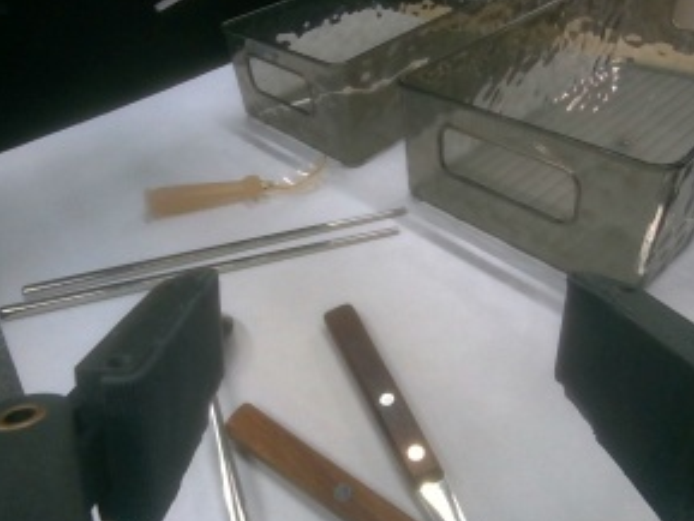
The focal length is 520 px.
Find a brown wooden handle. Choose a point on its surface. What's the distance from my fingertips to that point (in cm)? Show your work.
Where the fingertips would meet: pixel (384, 297), depth ~ 11.2 cm
Brown wooden handle: pixel (344, 495), depth ~ 18.9 cm
Forward = object depth - fingertip depth = 18.9 - 11.2 = 7.7 cm
Right of the fingertips ~ -0.8 cm
Down from the fingertips ~ 7.7 cm
Total distance = sqrt(forward**2 + right**2 + down**2) = sqrt(7.7**2 + (-0.8)**2 + 7.7**2) = 10.9 cm
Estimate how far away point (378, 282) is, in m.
0.28
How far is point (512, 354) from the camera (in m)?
0.24
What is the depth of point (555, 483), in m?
0.19
